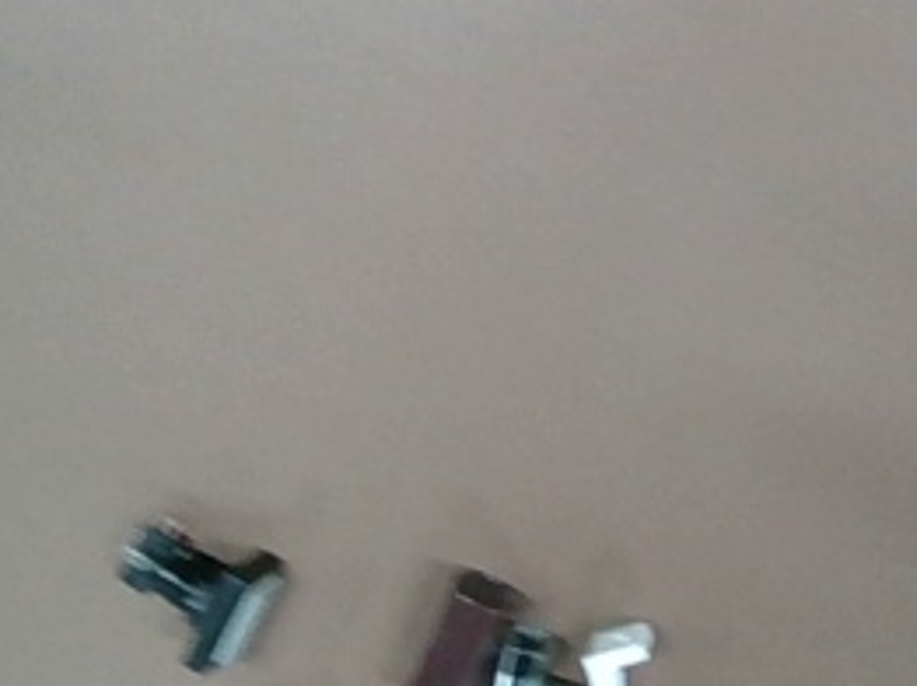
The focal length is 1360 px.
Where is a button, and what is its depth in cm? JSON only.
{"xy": [470, 642], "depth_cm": 58.6}
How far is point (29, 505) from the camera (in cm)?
61.1
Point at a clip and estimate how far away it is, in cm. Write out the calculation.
Location: (208, 593)
Edges: (123, 549), (259, 627)
Size in the image = sqrt((259 - 123)**2 + (627 - 549)**2) = 157 px
True size ~ 7.0 cm
Depth = focal length * true size / size in the image = 1360 * 7.0 / 157 = 60.6 cm
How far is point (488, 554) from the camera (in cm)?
60.4
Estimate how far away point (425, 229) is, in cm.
58.0
